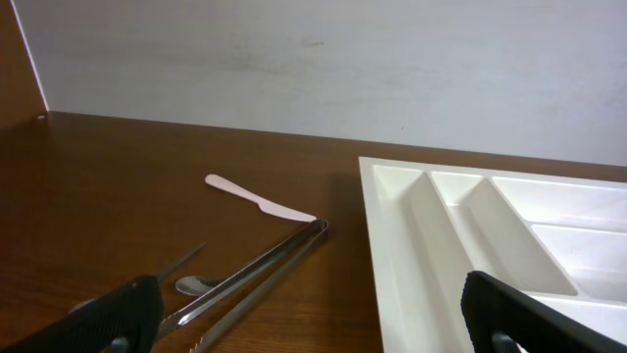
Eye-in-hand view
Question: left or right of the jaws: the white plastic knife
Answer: From what I can see, left.

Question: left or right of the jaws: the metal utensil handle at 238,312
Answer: From what I can see, left.

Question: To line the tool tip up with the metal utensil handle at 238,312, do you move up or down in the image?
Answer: That's a move down.

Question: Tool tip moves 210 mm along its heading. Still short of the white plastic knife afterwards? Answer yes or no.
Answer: Yes.

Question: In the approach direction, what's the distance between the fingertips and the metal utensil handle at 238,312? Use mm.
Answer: Approximately 122 mm.

